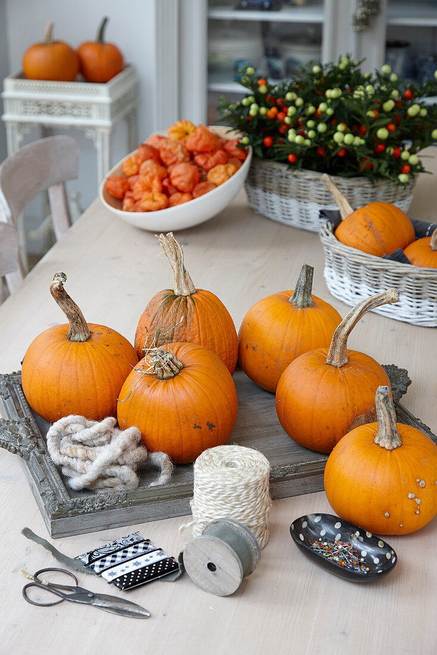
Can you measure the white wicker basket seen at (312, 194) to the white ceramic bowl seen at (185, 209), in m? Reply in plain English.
0.24 m

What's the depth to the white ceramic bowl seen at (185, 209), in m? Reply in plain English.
It's about 1.86 m away.

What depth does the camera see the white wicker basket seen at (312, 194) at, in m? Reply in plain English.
Around 1.90 m.

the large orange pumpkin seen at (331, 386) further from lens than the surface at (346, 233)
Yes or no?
no

